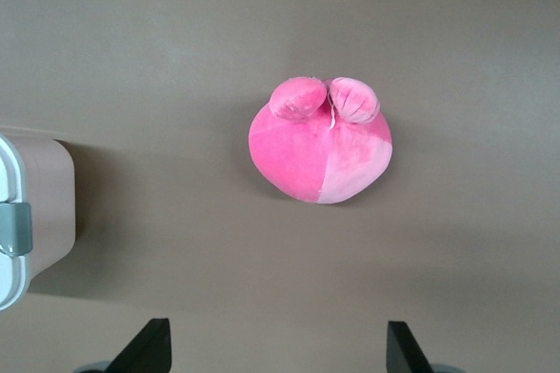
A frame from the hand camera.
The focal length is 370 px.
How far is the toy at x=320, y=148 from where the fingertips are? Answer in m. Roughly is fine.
Around 0.27m, I'd say.
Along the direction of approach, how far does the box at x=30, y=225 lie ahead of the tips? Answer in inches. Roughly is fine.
Still 11in.
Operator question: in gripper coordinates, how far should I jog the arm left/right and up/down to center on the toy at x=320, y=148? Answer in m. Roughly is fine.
Shift 0.03m right and 0.08m up.
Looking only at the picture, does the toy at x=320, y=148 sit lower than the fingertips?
No.
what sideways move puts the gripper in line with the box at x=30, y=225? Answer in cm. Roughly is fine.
About 32cm left, I think.
